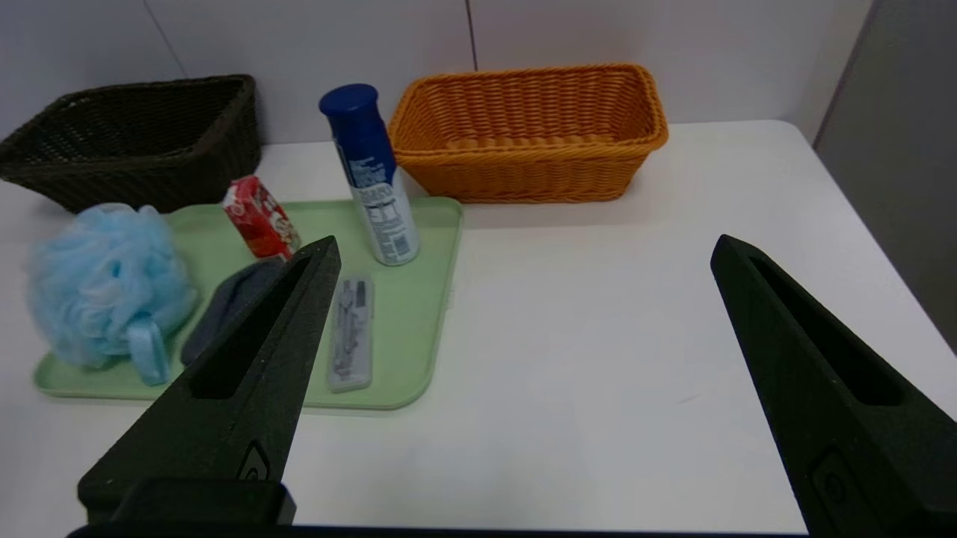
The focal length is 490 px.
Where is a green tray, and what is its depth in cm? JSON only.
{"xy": [410, 285], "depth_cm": 47.9}
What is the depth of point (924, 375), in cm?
35.4
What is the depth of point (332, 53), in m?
0.621
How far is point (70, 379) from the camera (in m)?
0.445
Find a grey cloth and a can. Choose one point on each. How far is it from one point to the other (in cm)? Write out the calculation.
Grey cloth: at (241, 288), depth ≈ 44.1 cm
Can: at (347, 105), depth ≈ 37.8 cm
Offset in the image plane ≈ 18.5 cm
Depth offset = 44.1 - 37.8 = 6.3 cm
Distance = √(offset in the image plane² + depth offset²) = √(18.5² + 6.3²) = 19.5 cm
